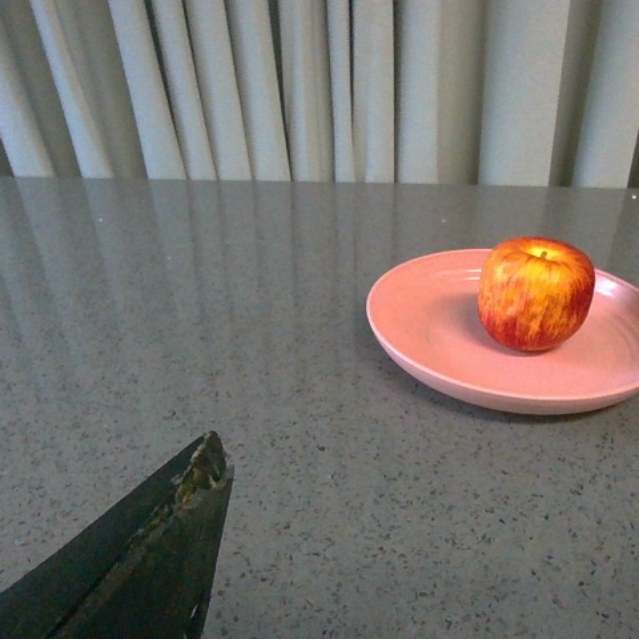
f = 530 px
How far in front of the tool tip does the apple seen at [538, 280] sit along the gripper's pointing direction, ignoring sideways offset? Approximately 0.195 meters.
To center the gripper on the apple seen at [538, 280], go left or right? Right!
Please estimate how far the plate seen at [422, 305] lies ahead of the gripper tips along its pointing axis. 0.263 meters forward.
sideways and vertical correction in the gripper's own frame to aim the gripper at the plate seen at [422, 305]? 0.014 meters right, then 0.109 meters down.
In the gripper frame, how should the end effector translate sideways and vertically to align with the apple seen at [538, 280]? 0.074 meters right, then 0.057 meters down.
